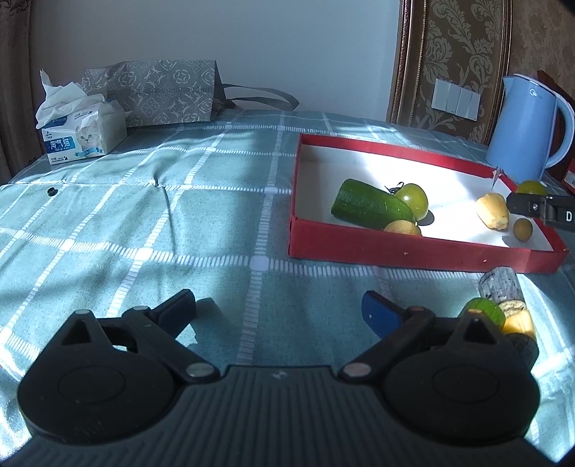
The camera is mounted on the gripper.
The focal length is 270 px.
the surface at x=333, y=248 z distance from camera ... 7.1 in
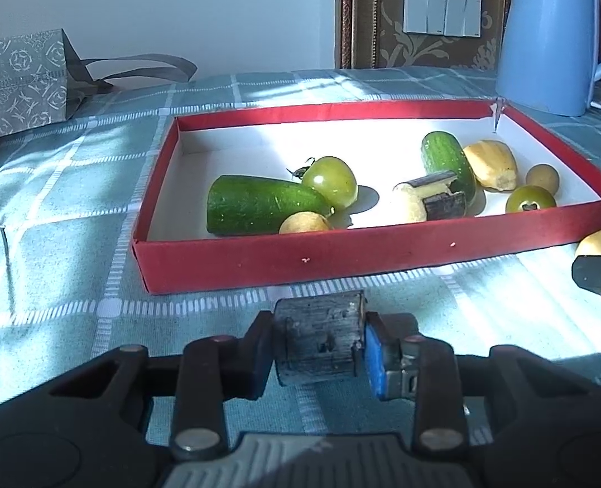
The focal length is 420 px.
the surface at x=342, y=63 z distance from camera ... 27.0 in
